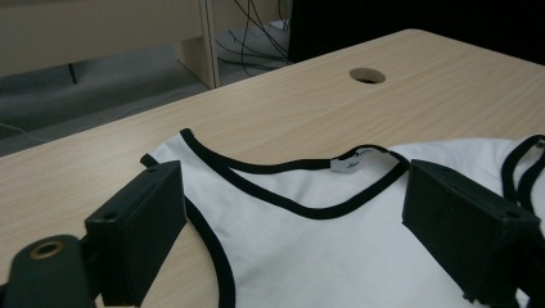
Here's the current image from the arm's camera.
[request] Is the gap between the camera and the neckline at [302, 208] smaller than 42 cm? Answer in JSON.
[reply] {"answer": true}
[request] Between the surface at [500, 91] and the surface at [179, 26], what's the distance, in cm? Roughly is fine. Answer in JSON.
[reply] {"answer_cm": 130}
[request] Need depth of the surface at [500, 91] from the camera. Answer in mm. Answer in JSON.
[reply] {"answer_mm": 358}
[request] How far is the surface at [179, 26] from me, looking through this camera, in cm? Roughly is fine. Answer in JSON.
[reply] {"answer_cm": 130}
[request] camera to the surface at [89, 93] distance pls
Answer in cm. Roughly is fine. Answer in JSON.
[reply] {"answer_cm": 162}
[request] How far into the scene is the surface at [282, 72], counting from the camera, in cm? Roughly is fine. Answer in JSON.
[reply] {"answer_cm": 38}
